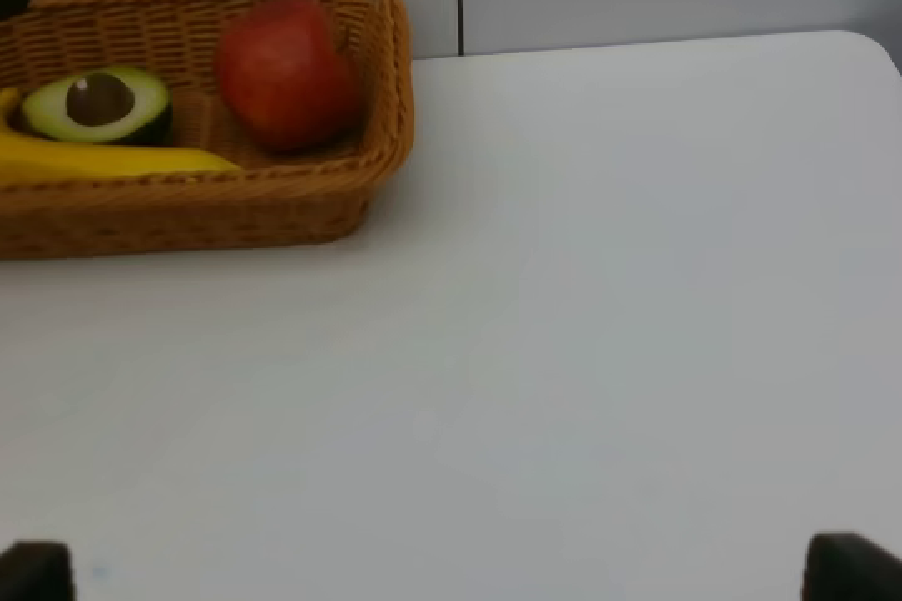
From the lens, the tan basket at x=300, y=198 is about 19.1 inches away.
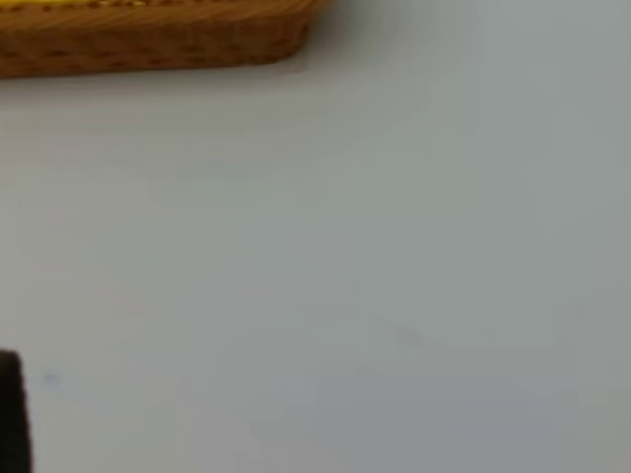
From the lens, the tan basket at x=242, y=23 is about 19.3 inches away.
